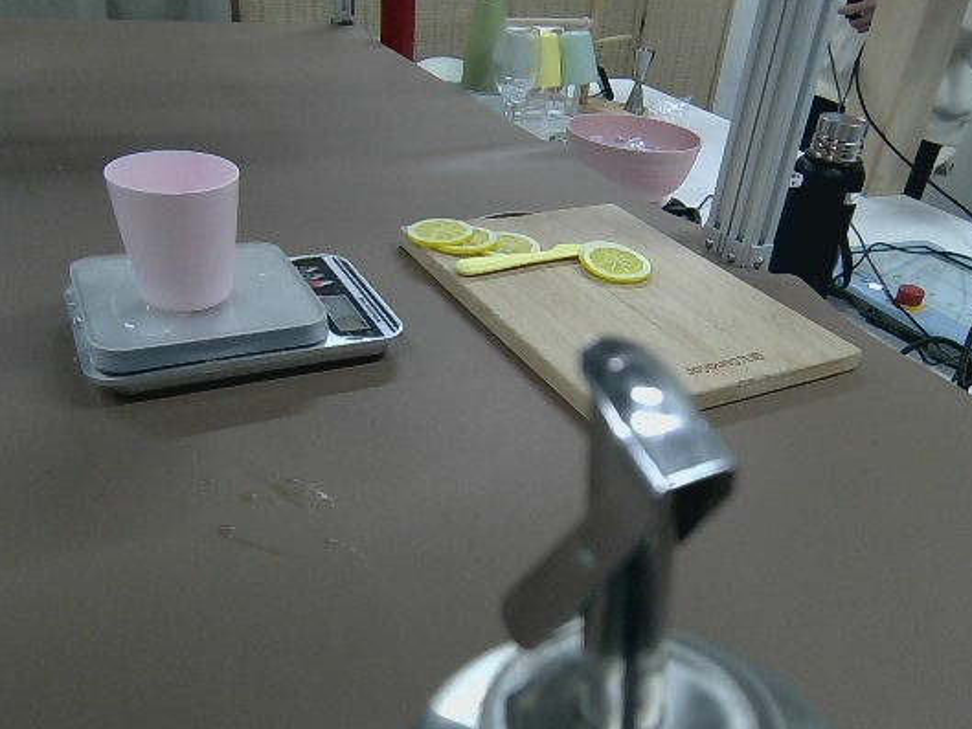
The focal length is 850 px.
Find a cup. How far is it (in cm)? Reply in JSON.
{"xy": [173, 199], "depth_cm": 48.5}
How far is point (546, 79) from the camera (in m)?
1.516
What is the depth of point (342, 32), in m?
1.581
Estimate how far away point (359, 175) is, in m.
0.915
